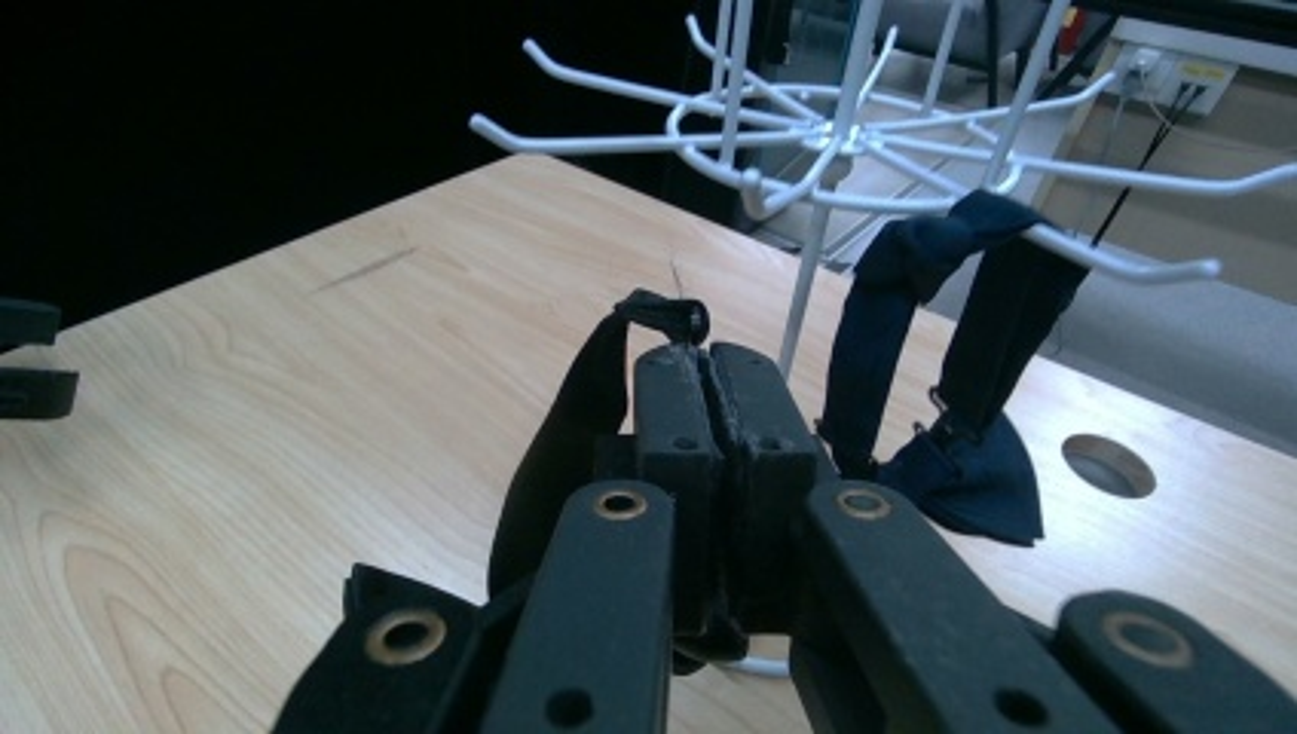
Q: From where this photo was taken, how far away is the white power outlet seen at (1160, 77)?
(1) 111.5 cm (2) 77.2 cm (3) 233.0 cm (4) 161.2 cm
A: (1) 111.5 cm
